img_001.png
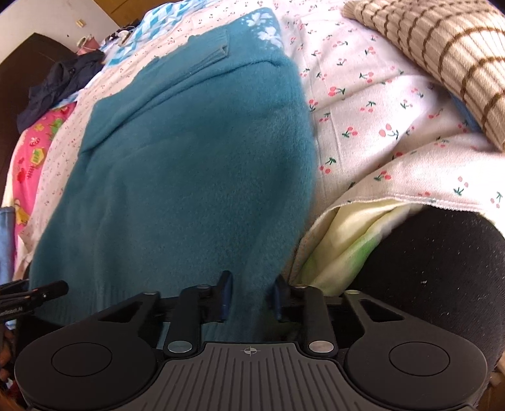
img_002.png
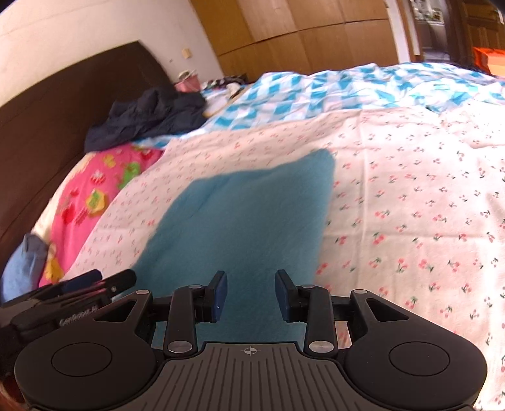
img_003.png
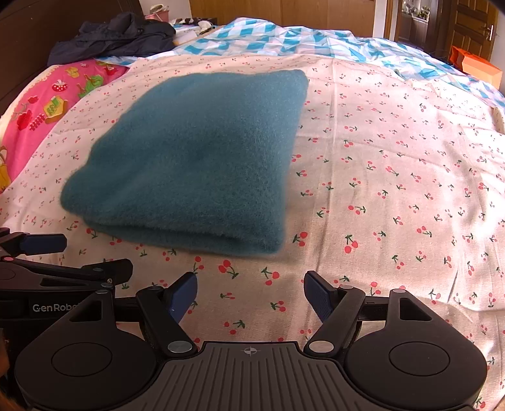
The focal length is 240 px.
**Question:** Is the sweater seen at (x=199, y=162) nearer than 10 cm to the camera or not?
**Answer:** No.

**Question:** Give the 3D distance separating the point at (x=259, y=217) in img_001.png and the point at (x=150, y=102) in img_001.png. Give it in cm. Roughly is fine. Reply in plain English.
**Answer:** About 26 cm.

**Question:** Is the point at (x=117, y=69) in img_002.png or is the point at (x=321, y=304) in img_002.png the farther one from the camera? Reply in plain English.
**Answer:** Looks like the point at (x=117, y=69) in img_002.png.

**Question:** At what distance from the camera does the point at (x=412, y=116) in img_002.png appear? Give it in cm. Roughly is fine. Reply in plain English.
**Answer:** Depth: 40 cm.

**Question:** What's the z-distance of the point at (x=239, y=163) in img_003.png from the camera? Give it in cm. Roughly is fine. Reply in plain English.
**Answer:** 18 cm or so.

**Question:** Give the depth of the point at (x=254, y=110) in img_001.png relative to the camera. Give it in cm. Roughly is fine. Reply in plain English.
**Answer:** That's 23 cm.

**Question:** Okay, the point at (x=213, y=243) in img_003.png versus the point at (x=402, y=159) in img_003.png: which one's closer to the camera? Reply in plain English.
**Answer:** That's the point at (x=213, y=243) in img_003.png.

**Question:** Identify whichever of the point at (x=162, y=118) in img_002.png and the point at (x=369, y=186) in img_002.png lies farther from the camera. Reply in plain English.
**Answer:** The point at (x=162, y=118) in img_002.png.

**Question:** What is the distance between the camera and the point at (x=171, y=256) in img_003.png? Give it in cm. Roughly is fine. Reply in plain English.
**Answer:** About 21 cm from the camera.

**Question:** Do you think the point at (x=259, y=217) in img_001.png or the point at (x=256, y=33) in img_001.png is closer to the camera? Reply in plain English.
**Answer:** It looks like the point at (x=259, y=217) in img_001.png is nearer.

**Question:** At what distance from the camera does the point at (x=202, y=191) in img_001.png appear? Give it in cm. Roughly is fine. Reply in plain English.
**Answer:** Depth: 21 cm.

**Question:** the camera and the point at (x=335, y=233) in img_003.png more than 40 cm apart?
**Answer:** No.

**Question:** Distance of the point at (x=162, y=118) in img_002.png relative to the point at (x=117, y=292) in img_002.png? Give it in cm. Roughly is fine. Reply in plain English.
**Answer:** Roughly 74 cm.

